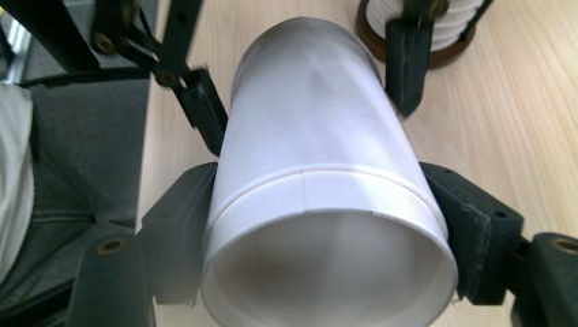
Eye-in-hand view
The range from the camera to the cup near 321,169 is 63 millimeters.
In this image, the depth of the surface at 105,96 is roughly 358 millimeters.
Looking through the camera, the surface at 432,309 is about 77 millimeters away.
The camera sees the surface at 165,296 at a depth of 70 millimeters.
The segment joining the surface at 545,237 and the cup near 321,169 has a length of 51 millimeters.
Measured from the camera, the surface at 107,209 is 349 millimeters away.
